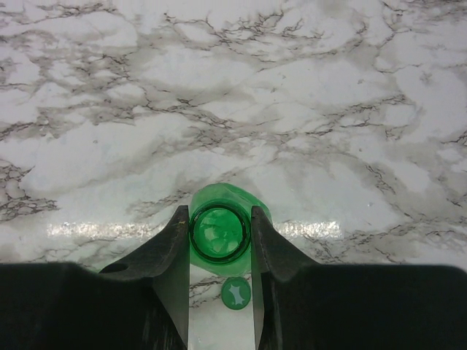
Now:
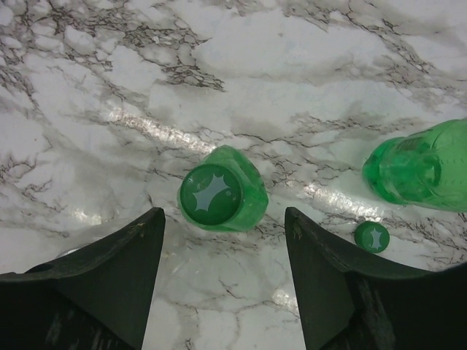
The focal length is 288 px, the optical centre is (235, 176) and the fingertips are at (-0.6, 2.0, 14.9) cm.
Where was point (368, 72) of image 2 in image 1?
[180, 145]
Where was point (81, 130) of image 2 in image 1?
out of view
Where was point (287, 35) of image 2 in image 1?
[101, 140]
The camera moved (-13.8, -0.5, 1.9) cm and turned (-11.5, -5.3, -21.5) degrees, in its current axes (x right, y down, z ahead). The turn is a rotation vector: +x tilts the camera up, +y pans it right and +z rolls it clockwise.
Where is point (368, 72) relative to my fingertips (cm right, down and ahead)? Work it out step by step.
Same point in image 1: (180, 145)
Lens distortion: small
Corrected for the turn = (180, 145) rotated by (11.5, 5.3, 21.5) degrees = (231, 72)
Disparity in x = 231 - 368 = -137 px
Pixels from centre = 231 - 235 = -4 px
Depth = (focal length * move right - pixels from centre * move ahead) / disparity = (288 * (-13.8) - (-4) * 1.9) / (-137) = (-3974.4 - (-7.6)) / (-137) = -3966.8 / (-137) = 29.0 cm
Right of the camera: about 13.5 cm
Down from the camera: about -10.6 cm
Offset = (right, down, depth) - fingertips = (13.5, -10.6, 29.0) - (-0.6, 2.0, 14.9) = (14.1, -12.6, 14.1) cm
If I closed now, would that point be between the fingertips? no
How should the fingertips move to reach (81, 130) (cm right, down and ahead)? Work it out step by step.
Same point in image 1: out of view, so can't triangulate
Depth: about 30.0 cm
Right of the camera: about -16.3 cm
Down from the camera: about -4.8 cm
Offset = (right, down, depth) - fingertips = (-16.3, -4.8, 30.0) - (-0.6, 2.0, 14.9) = (-15.7, -6.8, 15.1) cm
If I closed now, would that point be between the fingertips? no
